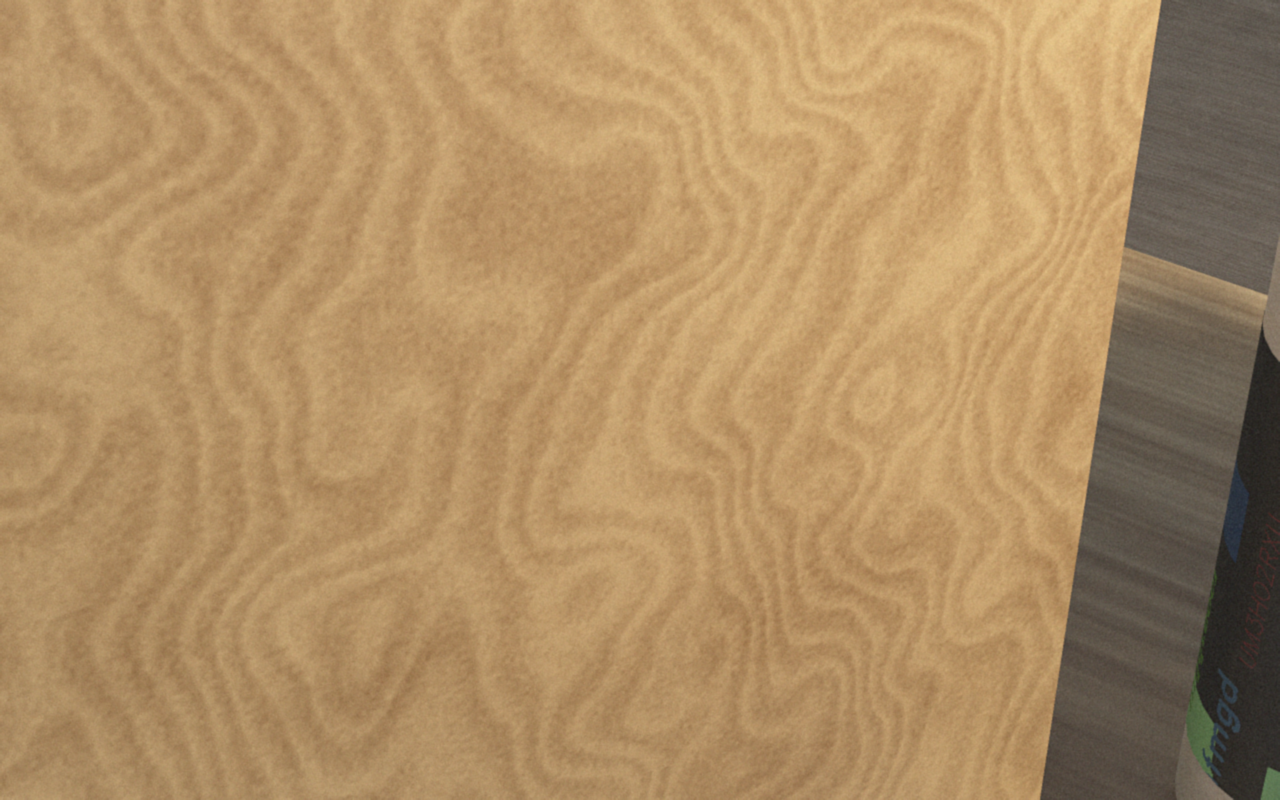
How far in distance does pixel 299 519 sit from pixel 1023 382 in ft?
0.415

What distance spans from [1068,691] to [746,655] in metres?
0.142

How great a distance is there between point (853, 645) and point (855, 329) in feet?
0.196

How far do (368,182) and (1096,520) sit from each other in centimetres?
29.2

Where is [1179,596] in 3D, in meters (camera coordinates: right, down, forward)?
(0.115, 0.042, 0.505)

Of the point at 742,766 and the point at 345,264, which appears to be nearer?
the point at 345,264

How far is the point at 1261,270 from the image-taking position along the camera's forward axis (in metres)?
2.309

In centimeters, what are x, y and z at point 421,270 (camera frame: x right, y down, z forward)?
(-2.6, -1.5, 28.4)

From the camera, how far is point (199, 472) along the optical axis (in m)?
0.278

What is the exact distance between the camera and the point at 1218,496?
53.7cm

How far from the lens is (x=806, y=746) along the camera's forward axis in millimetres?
376

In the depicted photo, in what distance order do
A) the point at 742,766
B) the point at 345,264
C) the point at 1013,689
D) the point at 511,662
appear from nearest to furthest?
the point at 345,264
the point at 511,662
the point at 742,766
the point at 1013,689

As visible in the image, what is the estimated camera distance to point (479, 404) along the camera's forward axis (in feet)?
0.983

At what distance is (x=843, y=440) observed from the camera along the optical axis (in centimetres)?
34.6

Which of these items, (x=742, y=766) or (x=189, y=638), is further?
(x=742, y=766)

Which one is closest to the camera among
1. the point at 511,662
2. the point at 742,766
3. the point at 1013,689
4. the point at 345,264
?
the point at 345,264

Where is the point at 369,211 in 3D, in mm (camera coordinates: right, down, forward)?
(-31, -22, 275)

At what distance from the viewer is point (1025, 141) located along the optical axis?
339 mm

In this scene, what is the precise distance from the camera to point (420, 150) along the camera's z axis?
0.275m

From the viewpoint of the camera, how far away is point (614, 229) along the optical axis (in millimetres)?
299

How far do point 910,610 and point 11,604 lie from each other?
0.155 metres

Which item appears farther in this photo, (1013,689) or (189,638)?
(1013,689)

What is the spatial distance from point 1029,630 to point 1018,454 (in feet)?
0.131
